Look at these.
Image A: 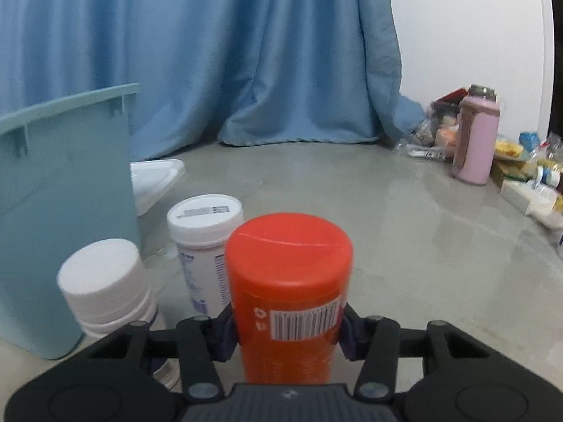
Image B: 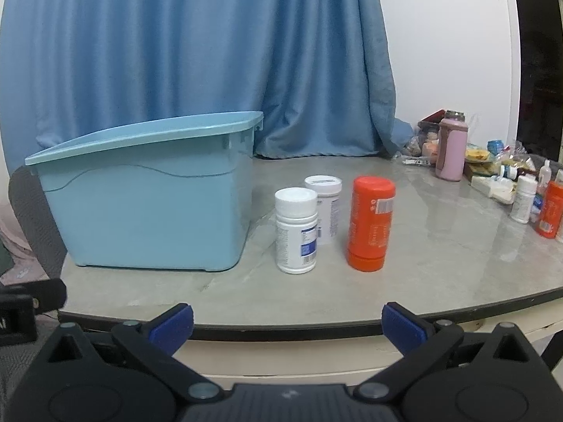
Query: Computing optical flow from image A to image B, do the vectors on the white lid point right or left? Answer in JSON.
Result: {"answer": "right"}
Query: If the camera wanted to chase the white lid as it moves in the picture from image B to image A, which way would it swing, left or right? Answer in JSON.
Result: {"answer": "left"}
